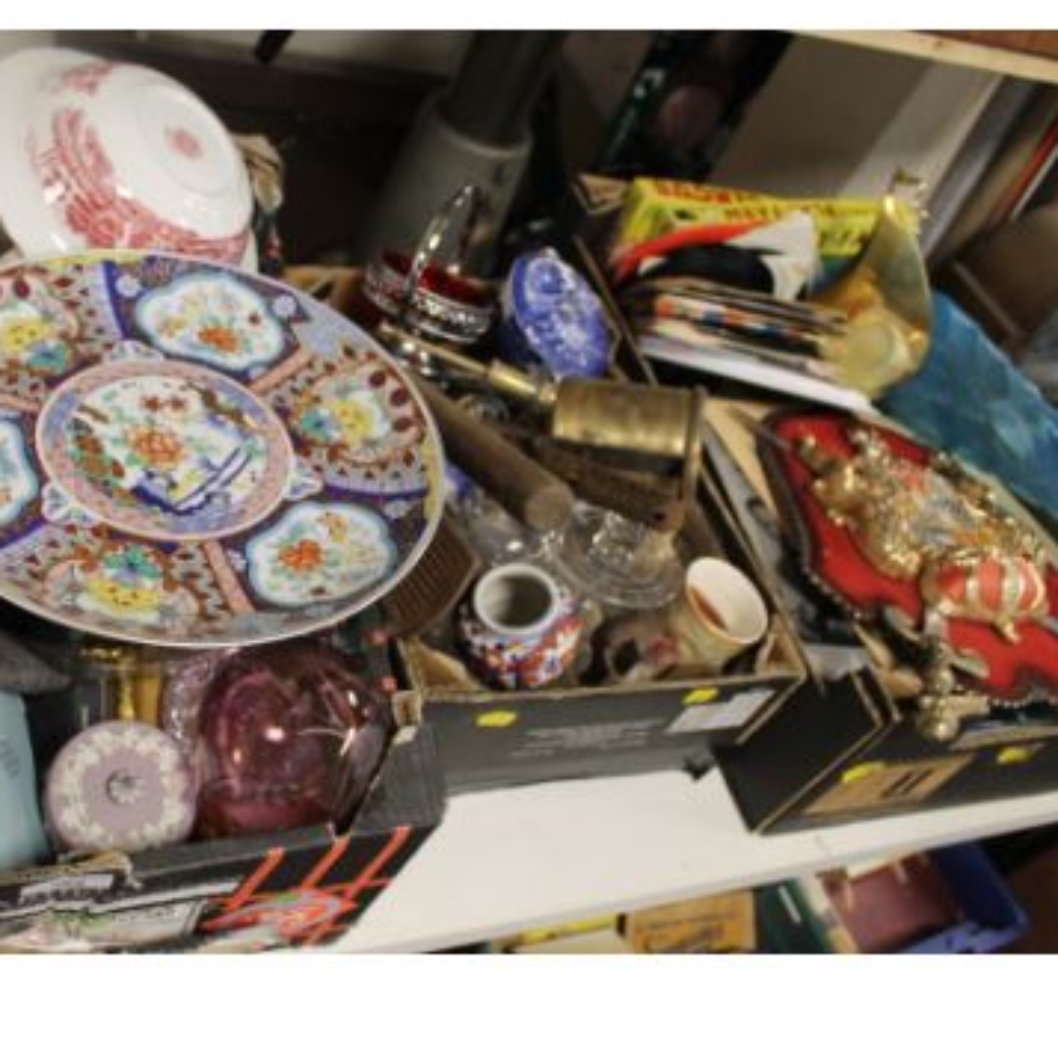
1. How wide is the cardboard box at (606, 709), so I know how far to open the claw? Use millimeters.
About 225 mm.
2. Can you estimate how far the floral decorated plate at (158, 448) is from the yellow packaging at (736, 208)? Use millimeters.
About 513 mm.
